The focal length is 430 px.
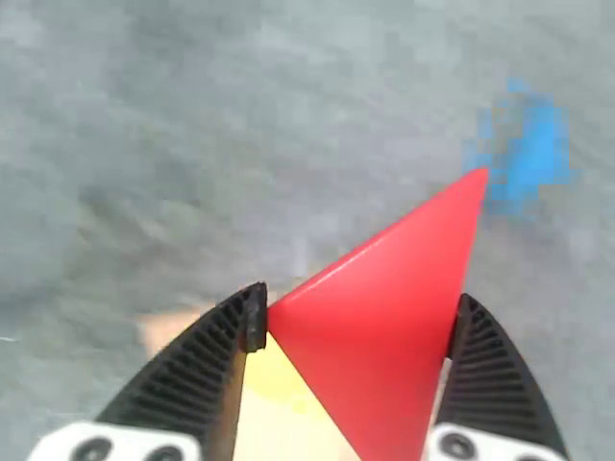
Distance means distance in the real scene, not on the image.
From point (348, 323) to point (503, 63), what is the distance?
0.394 feet

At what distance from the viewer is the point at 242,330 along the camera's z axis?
0.347 ft

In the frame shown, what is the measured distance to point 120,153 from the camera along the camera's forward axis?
16.7cm

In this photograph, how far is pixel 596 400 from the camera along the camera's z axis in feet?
0.722

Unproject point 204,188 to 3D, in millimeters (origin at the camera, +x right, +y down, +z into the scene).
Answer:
(-45, -17, 173)

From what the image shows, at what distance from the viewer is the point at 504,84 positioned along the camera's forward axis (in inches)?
6.65

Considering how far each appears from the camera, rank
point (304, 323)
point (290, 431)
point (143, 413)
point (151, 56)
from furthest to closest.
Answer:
point (290, 431) → point (151, 56) → point (304, 323) → point (143, 413)

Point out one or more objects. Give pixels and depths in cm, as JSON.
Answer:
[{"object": "red triangle", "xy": [384, 356], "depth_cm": 11.7}]

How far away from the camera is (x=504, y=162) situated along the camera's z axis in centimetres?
17.8

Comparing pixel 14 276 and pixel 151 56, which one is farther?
pixel 14 276

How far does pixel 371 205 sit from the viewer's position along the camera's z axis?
180 millimetres

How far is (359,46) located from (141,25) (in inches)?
3.08

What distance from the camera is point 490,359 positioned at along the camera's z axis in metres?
0.096

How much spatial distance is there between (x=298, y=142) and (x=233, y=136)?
25 mm

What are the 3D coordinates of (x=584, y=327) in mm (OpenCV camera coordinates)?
(127, 46, 206)

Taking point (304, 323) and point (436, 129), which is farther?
point (436, 129)

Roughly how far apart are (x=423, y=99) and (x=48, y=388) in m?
0.206

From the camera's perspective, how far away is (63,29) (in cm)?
15.3
